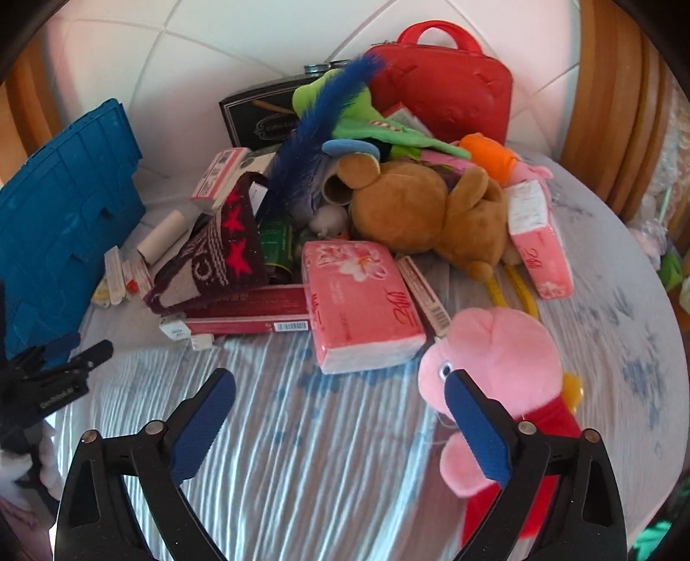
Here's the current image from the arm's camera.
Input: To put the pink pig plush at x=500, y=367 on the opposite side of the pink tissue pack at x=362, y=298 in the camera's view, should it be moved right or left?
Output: left
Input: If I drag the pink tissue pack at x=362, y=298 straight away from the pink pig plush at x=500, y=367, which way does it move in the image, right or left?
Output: left
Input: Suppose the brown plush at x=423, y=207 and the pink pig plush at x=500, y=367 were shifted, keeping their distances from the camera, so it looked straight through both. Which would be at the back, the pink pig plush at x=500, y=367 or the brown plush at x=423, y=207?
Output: the brown plush
